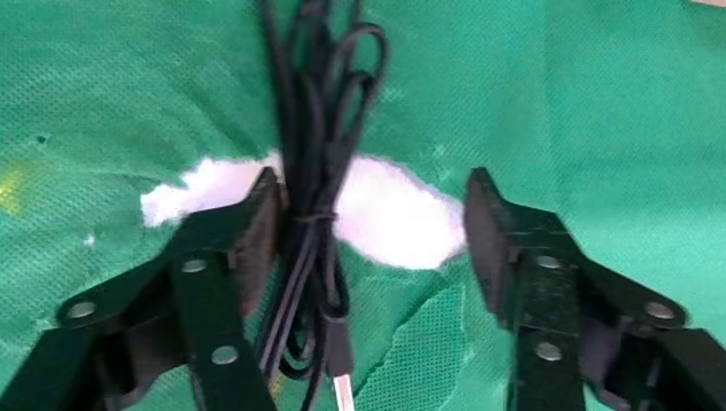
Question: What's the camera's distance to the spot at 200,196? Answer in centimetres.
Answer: 16

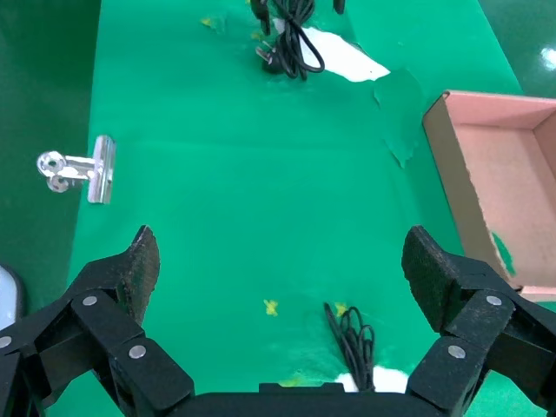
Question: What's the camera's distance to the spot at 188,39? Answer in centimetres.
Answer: 47

